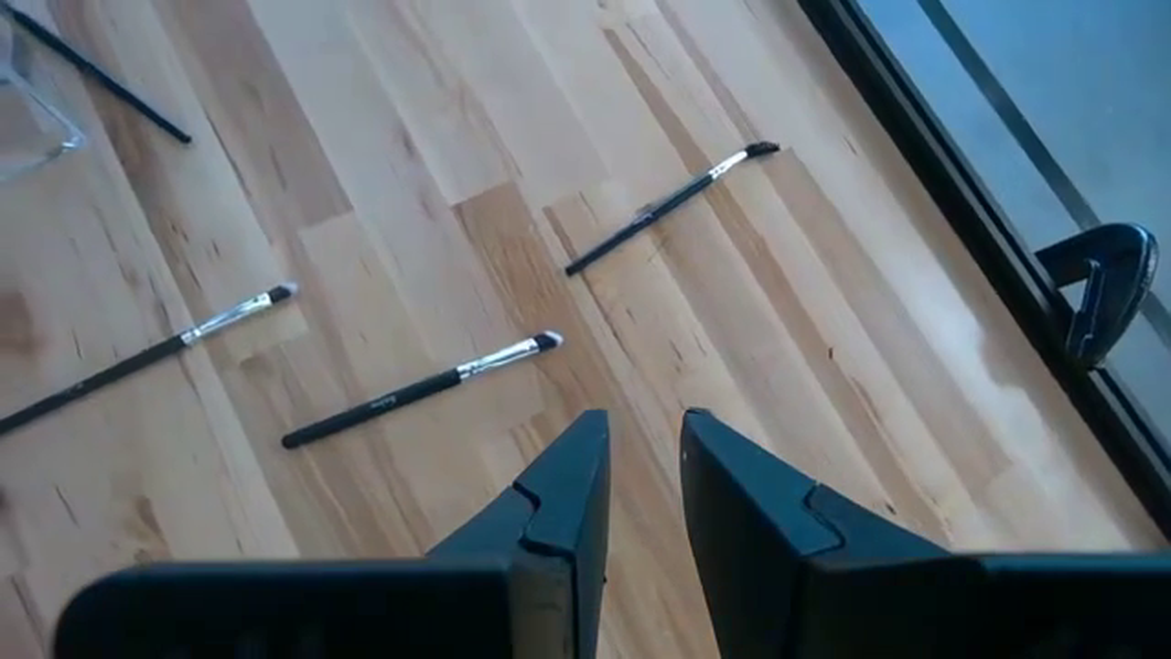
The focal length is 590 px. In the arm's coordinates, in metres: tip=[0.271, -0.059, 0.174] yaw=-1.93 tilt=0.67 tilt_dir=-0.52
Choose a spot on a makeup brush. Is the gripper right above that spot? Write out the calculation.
Makeup brush: pixel (542, 341)
Going straight down, the gripper lands at: (568, 481)
Offset right in the image ≈ -0.016 m
Offset up in the image ≈ 0.069 m
Image right, in the arm's axes = (cos(yaw), sin(yaw)) = (cos(-1.93), sin(-1.93)) = (-0.352, -0.936)
Image up, in the arm's axes = (-sin(yaw), cos(yaw)) = (0.936, -0.352)
Move = offset right * image right + offset up * image up = -0.016 * (-0.352, -0.936) + 0.069 * (0.936, -0.352) = (0.070, -0.009) m
Goal = tip + move = (0.271, -0.059) + (0.070, -0.009) = (0.341, -0.068) m
Length of the move = sqrt(0.070^2 + (-0.009)^2) = 0.071 m
Lined up (within 0.02 m)? 0.071 >= 0.02, so no
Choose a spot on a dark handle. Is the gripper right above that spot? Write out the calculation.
Dark handle: pixel (445, 381)
Going straight down, the gripper lands at: (568, 481)
Offset right in the image ≈ -0.062 m
Offset up in the image ≈ 0.046 m
Image right, in the arm's axes = (cos(yaw), sin(yaw)) = (cos(-1.93), sin(-1.93)) = (-0.352, -0.936)
Image up, in the arm's axes = (-sin(yaw), cos(yaw)) = (0.936, -0.352)
Move = offset right * image right + offset up * image up = -0.062 * (-0.352, -0.936) + 0.046 * (0.936, -0.352) = (0.065, 0.042) m
Goal = tip + move = (0.271, -0.059) + (0.065, 0.042) = (0.336, -0.017) m
Length of the move = sqrt(0.065^2 + 0.042^2) = 0.077 m
Lined up (within 0.02 m)? 0.077 >= 0.02, so no
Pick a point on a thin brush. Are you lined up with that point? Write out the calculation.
Thin brush: pixel (249, 308)
Going straight down, the gripper lands at: (568, 481)
Offset right in the image ≈ -0.156 m
Offset up in the image ≈ 0.076 m
Image right, in the arm's axes = (cos(yaw), sin(yaw)) = (cos(-1.93), sin(-1.93)) = (-0.352, -0.936)
Image up, in the arm's axes = (-sin(yaw), cos(yaw)) = (0.936, -0.352)
Move = offset right * image right + offset up * image up = -0.156 * (-0.352, -0.936) + 0.076 * (0.936, -0.352) = (0.126, 0.119) m
Goal = tip + move = (0.271, -0.059) + (0.126, 0.119) = (0.397, 0.060) m
Length of the move = sqrt(0.126^2 + 0.119^2) = 0.173 m
Lined up (within 0.02 m)? 0.173 >= 0.02, so no
